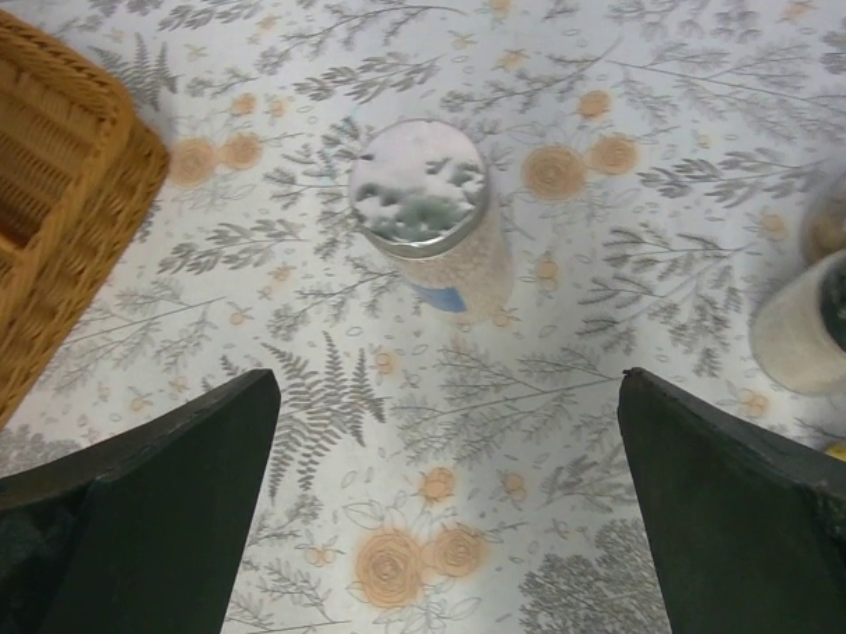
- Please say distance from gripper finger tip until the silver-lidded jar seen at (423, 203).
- 0.107 metres.
